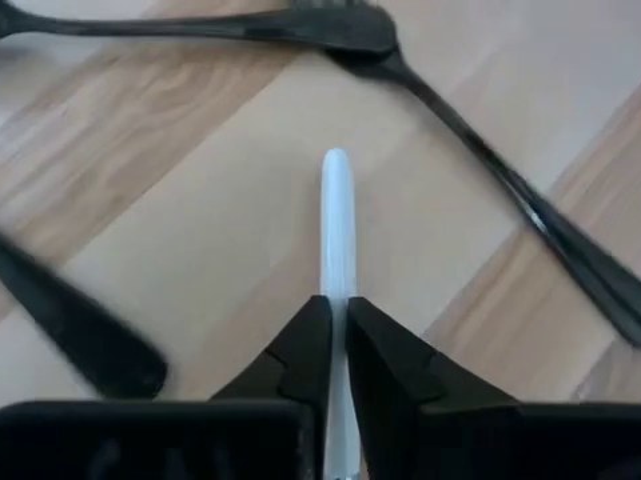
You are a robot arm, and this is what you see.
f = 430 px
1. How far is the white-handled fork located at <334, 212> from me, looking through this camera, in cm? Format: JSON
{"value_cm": 12.7}
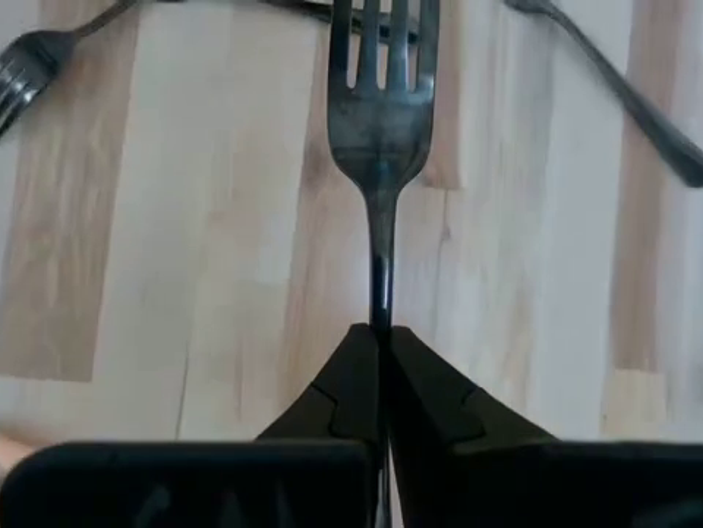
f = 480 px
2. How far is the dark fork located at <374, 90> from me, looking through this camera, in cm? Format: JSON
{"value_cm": 10.4}
